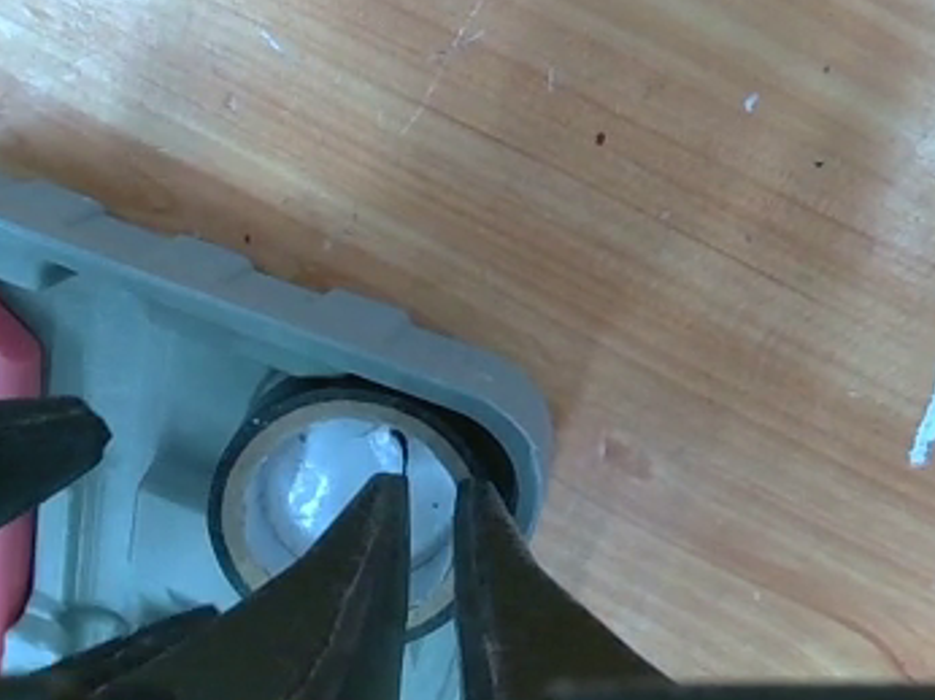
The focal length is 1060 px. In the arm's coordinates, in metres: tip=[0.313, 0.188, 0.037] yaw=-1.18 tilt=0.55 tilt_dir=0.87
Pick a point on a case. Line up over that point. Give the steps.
Case: pixel (187, 312)
Going straight down, the gripper lands at: (441, 487)
Gap right in the picture ≈ -0.035 m
Gap up in the picture ≈ 0.026 m
Picture right, in the arm's axes = (cos(yaw), sin(yaw)) = (cos(-1.18), sin(-1.18)) = (0.381, -0.925)
Picture up, in the arm's axes = (-sin(yaw), cos(yaw)) = (0.925, 0.381)
Move = gap right × picture right + gap up × picture up = -0.035 × (0.381, -0.925) + 0.026 × (0.925, 0.381) = (0.011, 0.042) m
Target = tip + move = (0.313, 0.188) + (0.011, 0.042) = (0.324, 0.230) m
Distance to move = √(0.011² + 0.042²) = 0.043 m
Lined up before moving (within 0.02 m)? 0.043 ≥ 0.02, so no
